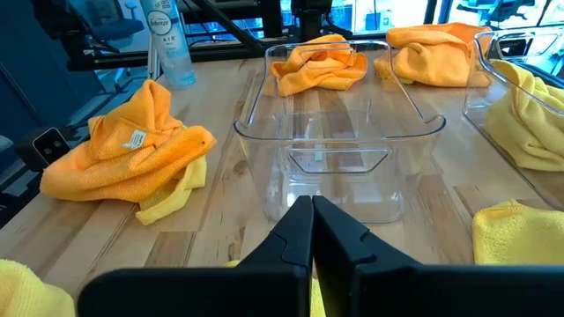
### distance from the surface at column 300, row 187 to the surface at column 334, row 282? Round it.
The distance is about 17cm.

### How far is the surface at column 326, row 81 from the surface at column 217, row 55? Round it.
It's about 33cm.

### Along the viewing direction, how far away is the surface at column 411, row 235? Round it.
26cm, roughly.

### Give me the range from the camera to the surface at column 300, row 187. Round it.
Its depth is about 25cm.

